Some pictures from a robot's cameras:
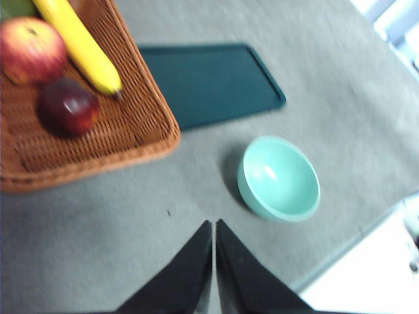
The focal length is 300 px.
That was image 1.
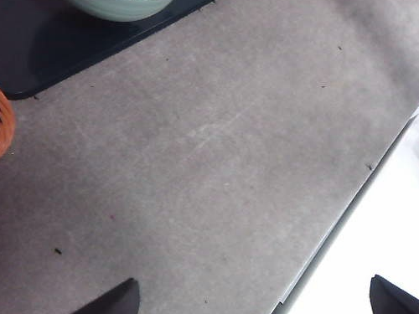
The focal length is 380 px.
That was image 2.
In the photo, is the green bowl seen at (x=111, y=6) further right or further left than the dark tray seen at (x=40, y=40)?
right
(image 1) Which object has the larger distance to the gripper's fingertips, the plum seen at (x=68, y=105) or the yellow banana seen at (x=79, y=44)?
the yellow banana
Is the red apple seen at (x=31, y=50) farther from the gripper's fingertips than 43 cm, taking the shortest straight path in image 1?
no
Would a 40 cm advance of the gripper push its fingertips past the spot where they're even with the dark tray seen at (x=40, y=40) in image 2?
yes
